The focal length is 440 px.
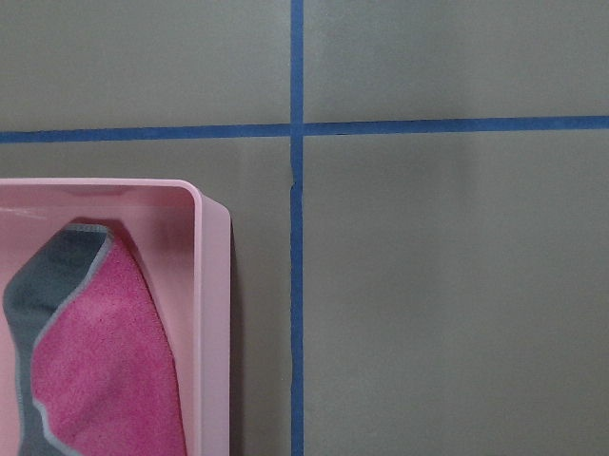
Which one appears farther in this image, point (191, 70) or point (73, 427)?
point (191, 70)

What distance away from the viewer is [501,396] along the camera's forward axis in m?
0.346

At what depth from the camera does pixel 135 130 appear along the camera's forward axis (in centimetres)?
37.0

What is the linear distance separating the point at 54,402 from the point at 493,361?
1.120 feet

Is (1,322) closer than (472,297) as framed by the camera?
No

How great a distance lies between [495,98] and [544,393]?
0.235 metres

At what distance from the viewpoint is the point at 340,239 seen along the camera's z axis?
1.169 feet

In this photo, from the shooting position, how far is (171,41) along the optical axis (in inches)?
14.45

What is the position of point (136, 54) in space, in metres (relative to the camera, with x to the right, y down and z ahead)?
(-0.142, -0.145, 0.370)

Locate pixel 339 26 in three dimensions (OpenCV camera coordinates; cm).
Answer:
(2.7, -16.2, 35.6)

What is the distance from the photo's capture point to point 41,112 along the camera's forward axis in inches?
14.84

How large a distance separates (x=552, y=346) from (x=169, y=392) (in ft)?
0.999

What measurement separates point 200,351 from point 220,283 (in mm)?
66

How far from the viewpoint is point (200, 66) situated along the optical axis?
36.5cm

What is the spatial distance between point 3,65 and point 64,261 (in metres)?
0.182

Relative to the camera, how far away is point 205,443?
0.271 m

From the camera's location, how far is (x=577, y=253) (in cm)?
34.2

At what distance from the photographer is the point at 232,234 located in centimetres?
36.3

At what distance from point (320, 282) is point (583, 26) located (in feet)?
0.945

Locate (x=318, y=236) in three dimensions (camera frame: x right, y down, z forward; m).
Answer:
(0.010, 0.008, 0.358)

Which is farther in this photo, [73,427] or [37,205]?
[37,205]
